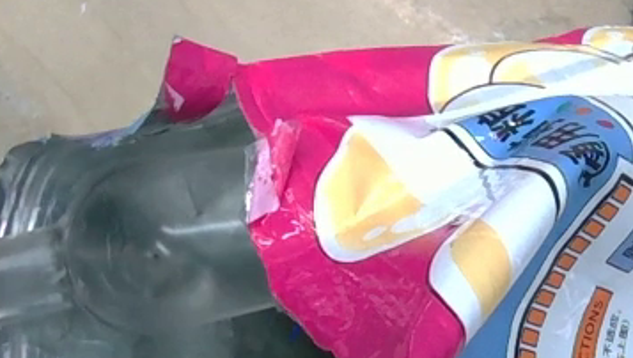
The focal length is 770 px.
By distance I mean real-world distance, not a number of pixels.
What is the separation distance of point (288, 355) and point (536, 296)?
3.14 inches

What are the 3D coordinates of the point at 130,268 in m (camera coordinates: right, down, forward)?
(-0.051, 0.025, 0.218)

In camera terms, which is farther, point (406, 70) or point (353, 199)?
point (406, 70)

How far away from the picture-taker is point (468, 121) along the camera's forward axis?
0.524 ft

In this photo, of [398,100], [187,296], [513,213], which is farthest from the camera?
[187,296]

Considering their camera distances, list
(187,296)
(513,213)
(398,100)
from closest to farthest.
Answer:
1. (513,213)
2. (398,100)
3. (187,296)

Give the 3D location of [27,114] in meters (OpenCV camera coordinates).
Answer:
(-0.173, -0.037, 0.500)

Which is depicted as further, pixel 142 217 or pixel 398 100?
pixel 142 217

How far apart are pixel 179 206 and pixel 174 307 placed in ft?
0.092

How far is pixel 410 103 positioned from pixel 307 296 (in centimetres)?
5.4

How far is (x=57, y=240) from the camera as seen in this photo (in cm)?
22.8

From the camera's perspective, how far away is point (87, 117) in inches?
19.39

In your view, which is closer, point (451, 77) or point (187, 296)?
point (451, 77)

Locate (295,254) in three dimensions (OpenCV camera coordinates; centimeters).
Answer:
(-0.4, 1.4, 14.0)

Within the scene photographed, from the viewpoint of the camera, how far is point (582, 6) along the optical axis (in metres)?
0.457

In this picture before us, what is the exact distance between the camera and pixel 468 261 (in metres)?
0.126

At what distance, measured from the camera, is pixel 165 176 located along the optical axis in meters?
0.214

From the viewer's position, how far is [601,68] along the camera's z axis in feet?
0.587

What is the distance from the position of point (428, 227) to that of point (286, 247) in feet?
0.086

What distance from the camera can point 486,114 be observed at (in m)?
0.161

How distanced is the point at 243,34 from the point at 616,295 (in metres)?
0.365

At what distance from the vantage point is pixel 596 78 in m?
0.176
